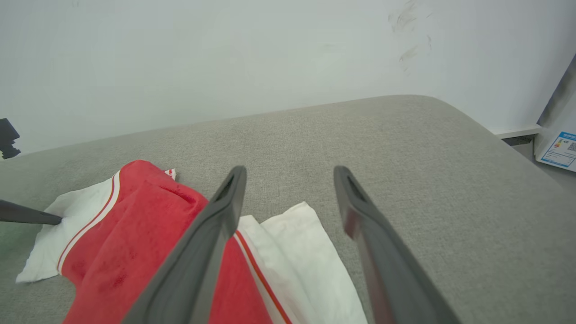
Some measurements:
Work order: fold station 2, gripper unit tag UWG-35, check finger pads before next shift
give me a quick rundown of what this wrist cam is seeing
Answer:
A grey tabletop stands against a white wall with a few scuff marks, and a red and white cloth item with striped trim lies on it at the lower left. Two dark gripper fingers reach up from the bottom with a gap between them, and another dark tool tip comes in from the left edge onto the cloth. A white item with a blue and white label is partly visible at the right edge.
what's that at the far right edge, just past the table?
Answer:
A white object with a blue and white label
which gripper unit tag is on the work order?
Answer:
The gripper unit tag is UWG-35.
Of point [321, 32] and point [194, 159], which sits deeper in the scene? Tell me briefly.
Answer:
Point [321, 32] sits farther back.
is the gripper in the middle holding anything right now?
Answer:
No, its jaws are open and empty
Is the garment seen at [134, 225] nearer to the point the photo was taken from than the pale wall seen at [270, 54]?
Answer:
Yes
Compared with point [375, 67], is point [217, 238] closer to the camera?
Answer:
Yes
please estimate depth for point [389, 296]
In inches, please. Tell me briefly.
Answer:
2.3 inches from the camera.
